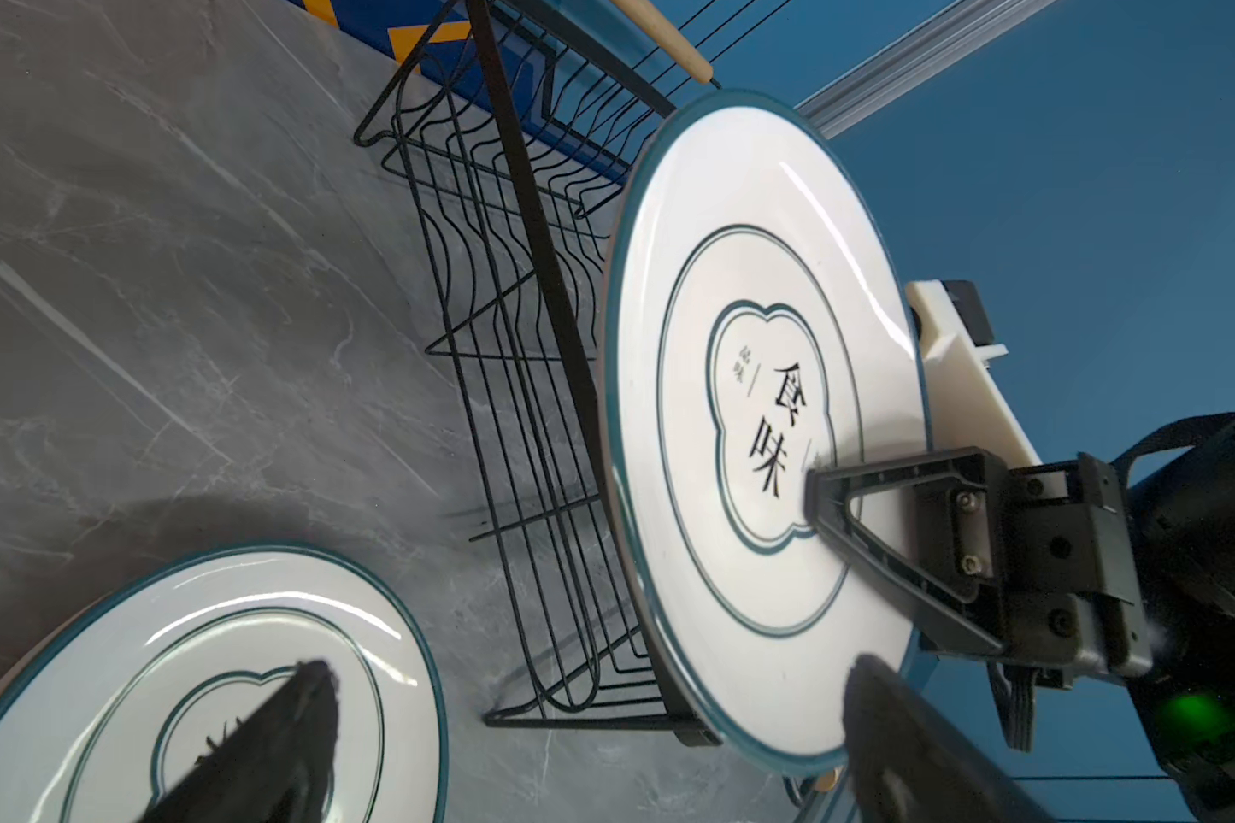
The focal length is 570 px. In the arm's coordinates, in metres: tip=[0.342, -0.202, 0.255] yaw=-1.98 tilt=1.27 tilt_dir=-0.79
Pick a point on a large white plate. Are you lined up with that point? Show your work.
Large white plate: pixel (754, 410)
Spot straight below the gripper: (121, 761)
Gap right in the picture: about 0.073 m
Gap up in the picture: about 0.081 m
Picture right, in the arm's axes = (cos(yaw), sin(yaw)) = (cos(-1.98), sin(-1.98)) = (-0.398, -0.917)
Picture up, in the arm's axes = (-sin(yaw), cos(yaw)) = (0.917, -0.398)
Move = gap right * picture right + gap up * picture up = 0.073 * (-0.398, -0.917) + 0.081 * (0.917, -0.398) = (0.045, -0.099) m
New position = tip + move = (0.342, -0.202) + (0.045, -0.099) = (0.387, -0.301) m
Length of the move = sqrt(0.045^2 + (-0.099)^2) = 0.109 m
Lined up (within 0.02 m)? 0.109 >= 0.02, so no
